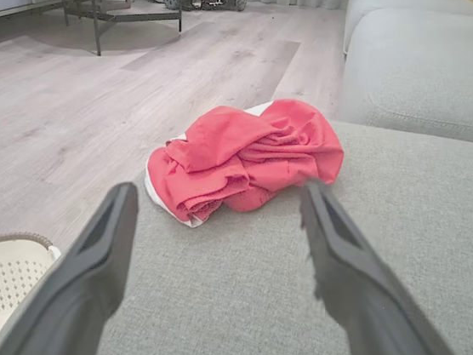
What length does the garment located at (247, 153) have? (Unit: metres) 0.191
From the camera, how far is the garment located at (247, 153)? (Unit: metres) 0.396
